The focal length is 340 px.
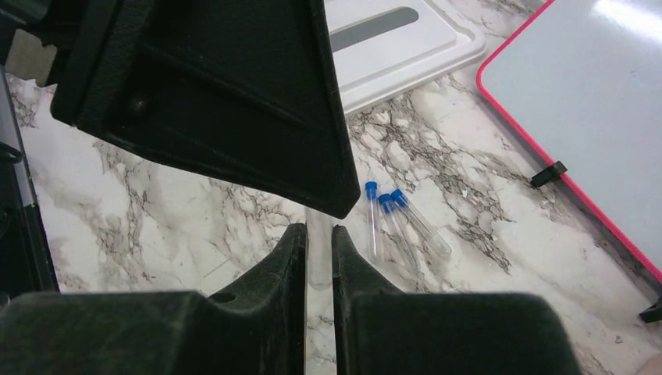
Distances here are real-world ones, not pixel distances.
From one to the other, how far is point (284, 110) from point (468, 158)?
338mm

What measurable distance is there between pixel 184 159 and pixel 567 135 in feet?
1.264

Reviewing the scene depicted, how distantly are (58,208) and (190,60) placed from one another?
385 mm

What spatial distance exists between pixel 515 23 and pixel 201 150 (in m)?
0.557

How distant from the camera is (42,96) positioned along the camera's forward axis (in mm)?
432

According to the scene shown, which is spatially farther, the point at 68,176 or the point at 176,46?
the point at 68,176

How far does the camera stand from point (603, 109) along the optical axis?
1.079ft

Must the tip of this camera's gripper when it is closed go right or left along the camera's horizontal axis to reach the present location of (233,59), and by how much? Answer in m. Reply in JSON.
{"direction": "left", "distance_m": 0.020}

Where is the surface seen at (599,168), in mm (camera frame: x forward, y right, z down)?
(329, 261, -21)

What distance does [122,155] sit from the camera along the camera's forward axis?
15.34 inches

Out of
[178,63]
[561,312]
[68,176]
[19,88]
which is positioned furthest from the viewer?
[19,88]

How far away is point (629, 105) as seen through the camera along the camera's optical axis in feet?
1.037

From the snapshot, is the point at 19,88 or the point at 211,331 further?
the point at 19,88

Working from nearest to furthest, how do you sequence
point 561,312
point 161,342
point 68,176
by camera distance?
point 161,342
point 561,312
point 68,176

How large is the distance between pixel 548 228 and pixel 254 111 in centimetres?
35.8

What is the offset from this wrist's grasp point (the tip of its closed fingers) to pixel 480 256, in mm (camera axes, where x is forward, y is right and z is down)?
(186, 152, 48)

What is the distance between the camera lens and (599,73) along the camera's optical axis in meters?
0.332

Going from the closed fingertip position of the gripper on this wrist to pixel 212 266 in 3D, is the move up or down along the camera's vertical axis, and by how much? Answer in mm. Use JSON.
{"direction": "down", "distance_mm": 56}

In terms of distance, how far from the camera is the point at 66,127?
408mm

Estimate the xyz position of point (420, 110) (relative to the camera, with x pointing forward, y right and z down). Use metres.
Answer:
(0.419, 0.108, -0.098)

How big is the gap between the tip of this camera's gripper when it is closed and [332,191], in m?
0.037

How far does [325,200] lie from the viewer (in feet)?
0.386

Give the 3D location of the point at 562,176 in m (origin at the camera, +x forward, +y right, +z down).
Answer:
(0.344, 0.236, -0.014)

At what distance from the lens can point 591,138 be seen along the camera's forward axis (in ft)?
1.095

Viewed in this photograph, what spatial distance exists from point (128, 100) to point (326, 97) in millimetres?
51

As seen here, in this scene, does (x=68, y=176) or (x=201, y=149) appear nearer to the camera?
(x=201, y=149)

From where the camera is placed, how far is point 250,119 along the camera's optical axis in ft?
0.314
